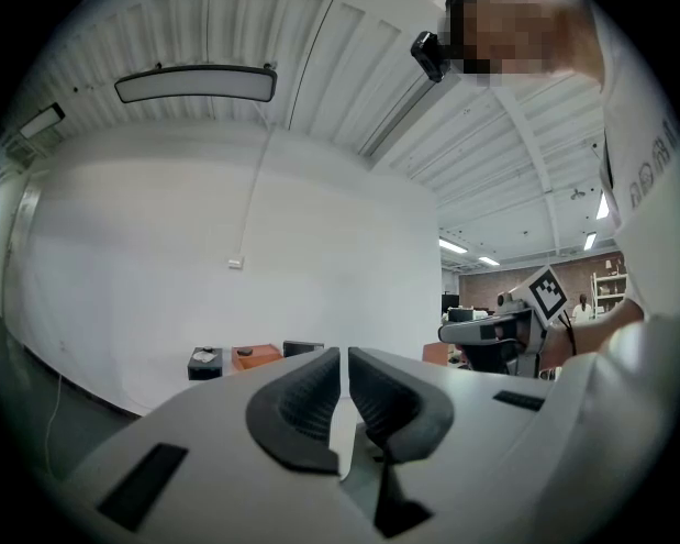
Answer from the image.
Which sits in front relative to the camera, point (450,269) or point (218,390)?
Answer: point (218,390)
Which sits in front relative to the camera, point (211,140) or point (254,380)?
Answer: point (254,380)
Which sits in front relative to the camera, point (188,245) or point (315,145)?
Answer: point (188,245)
